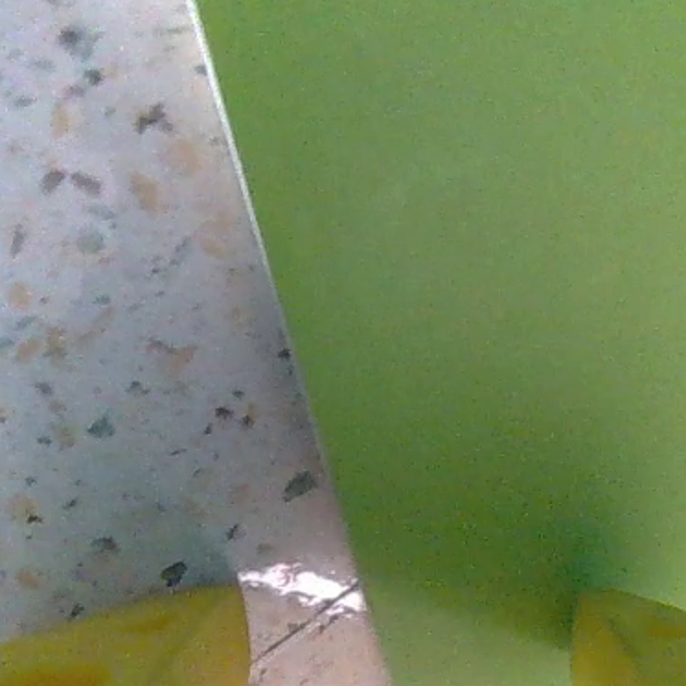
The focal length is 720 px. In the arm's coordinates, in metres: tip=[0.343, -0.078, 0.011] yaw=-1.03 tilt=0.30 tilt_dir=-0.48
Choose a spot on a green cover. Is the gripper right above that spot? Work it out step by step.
Green cover: pixel (598, 252)
Where the gripper would land: (401, 616)
Gap right in the picture ≈ 0.024 m
Gap up in the picture ≈ 0.047 m
Picture right, in the arm's axes = (cos(yaw), sin(yaw)) = (cos(-1.03), sin(-1.03)) = (0.515, -0.857)
Picture up, in the arm's axes = (-sin(yaw), cos(yaw)) = (0.857, 0.515)
Move = gap right × picture right + gap up × picture up = 0.024 × (0.515, -0.857) + 0.047 × (0.857, 0.515) = (0.053, 0.004) m
Goal = tip + move = (0.343, -0.078) + (0.053, 0.004) = (0.396, -0.074) m
Distance to move = √(0.053² + 0.004²) = 0.053 m
Lined up (within 0.02 m)? 0.053 ≥ 0.02, so no
